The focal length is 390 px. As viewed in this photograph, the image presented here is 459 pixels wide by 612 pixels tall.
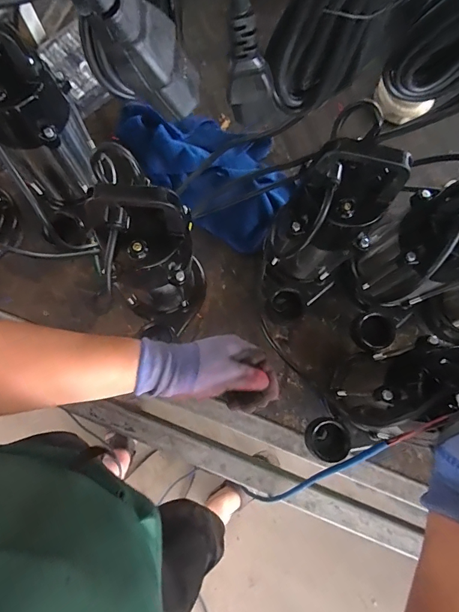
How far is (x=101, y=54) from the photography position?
240 mm

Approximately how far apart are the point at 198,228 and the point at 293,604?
127.1 cm

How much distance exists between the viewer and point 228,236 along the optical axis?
0.631m

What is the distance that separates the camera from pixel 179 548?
27.20 inches

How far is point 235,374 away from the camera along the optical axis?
415 millimetres

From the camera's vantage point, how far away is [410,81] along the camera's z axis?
11.76 inches

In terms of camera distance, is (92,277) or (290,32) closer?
(290,32)

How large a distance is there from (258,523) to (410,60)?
1.322 meters

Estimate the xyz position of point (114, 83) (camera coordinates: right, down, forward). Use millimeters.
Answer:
(-78, -151, 258)

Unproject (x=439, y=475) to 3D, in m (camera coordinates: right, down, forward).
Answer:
(0.158, 0.128, 0.299)

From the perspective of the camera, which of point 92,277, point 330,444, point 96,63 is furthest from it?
point 92,277

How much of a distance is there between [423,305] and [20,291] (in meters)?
0.613

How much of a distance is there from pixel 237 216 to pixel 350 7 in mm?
425

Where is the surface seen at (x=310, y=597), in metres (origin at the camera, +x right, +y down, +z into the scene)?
(0.255, 0.924, 1.242)

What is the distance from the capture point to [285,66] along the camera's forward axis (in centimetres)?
25.9

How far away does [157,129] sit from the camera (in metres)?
0.603

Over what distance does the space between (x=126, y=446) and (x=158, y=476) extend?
156 mm

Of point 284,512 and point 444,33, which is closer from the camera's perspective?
point 444,33

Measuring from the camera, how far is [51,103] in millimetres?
405

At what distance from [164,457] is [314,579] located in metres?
0.607

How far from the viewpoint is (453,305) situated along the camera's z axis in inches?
22.05

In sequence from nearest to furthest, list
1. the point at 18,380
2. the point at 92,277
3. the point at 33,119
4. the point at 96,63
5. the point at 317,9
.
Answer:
the point at 317,9, the point at 96,63, the point at 18,380, the point at 33,119, the point at 92,277

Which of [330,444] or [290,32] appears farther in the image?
[330,444]
